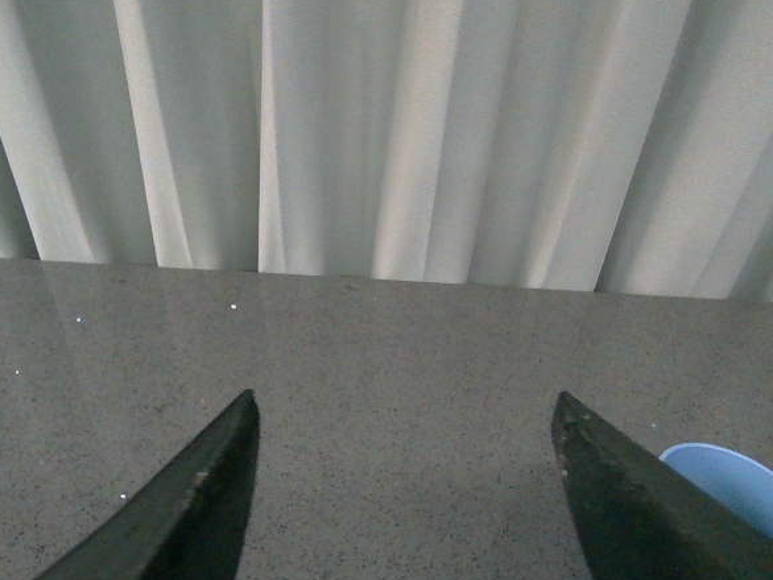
The arm brings its fingertips to the blue cup by translating the gripper 215 mm to the right, 174 mm down and 135 mm forward.
